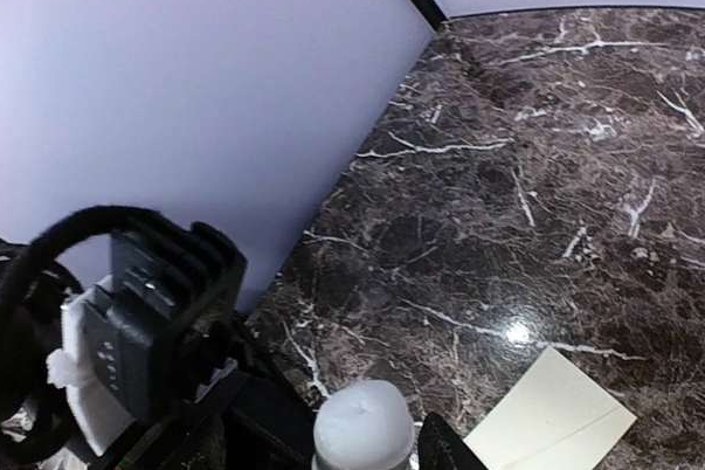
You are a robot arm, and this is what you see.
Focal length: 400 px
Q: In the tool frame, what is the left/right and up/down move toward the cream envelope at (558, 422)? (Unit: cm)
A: Right by 20.1 cm and down by 17.7 cm.
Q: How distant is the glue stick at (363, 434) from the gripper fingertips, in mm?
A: Approximately 29 mm.
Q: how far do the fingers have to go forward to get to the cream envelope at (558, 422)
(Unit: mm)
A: Approximately 114 mm.
